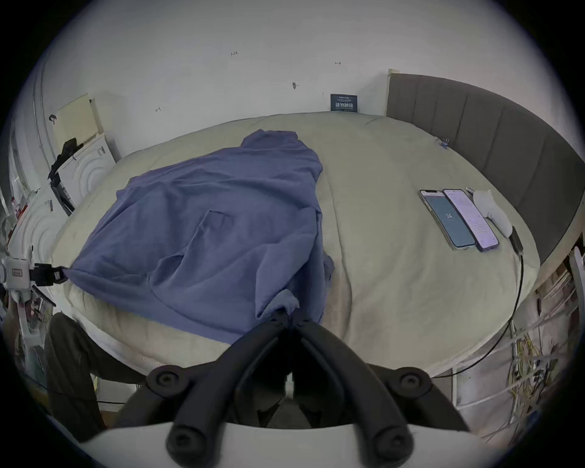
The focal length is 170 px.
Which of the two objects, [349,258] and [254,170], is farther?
[254,170]

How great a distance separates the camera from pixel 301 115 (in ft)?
2.588

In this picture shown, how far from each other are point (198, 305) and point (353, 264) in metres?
0.183

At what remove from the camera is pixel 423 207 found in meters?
0.250

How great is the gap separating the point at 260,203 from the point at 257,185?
0.038 meters

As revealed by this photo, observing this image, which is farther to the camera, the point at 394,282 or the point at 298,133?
the point at 298,133

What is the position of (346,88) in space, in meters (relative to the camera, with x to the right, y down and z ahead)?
(0.334, -0.910, 0.792)

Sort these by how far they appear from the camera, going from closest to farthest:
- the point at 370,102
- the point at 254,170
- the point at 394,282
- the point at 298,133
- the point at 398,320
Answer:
the point at 398,320 < the point at 394,282 < the point at 254,170 < the point at 298,133 < the point at 370,102

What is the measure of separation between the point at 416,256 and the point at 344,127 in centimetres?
55.8

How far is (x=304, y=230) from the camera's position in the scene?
0.212 metres

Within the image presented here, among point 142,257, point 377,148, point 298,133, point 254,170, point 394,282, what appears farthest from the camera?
point 298,133

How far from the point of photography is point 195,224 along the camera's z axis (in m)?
0.241

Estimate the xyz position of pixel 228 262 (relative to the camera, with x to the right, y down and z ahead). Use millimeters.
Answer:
(-76, 33, 193)

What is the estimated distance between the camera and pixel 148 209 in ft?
0.858

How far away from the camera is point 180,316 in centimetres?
15.7

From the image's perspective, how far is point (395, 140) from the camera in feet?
1.463

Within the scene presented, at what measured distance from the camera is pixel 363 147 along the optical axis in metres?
0.409

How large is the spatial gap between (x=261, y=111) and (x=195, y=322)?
3.774ft

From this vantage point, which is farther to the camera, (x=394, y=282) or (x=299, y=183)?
(x=299, y=183)

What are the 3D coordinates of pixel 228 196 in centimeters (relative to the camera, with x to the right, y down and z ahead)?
(-10.7, -6.3, 27.1)

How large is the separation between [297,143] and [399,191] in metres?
0.271

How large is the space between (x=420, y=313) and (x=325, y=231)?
0.159m

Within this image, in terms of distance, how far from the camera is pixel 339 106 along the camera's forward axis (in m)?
0.882
